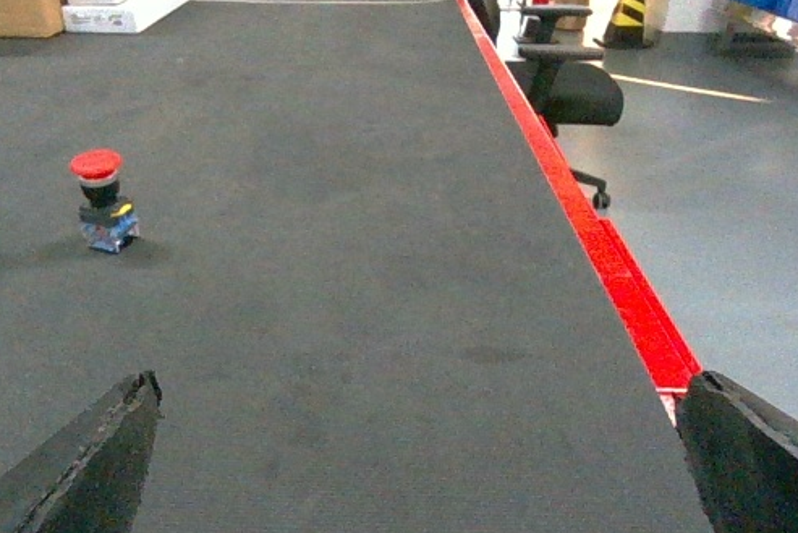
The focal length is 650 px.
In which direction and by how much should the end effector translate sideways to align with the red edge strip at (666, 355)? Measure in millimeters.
right by 197 mm
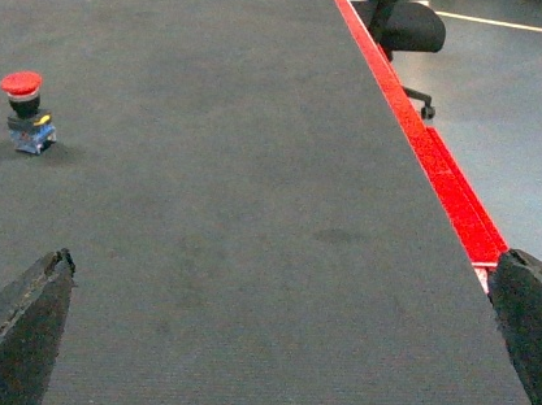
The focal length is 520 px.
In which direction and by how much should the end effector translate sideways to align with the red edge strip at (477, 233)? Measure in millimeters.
right by 197 mm
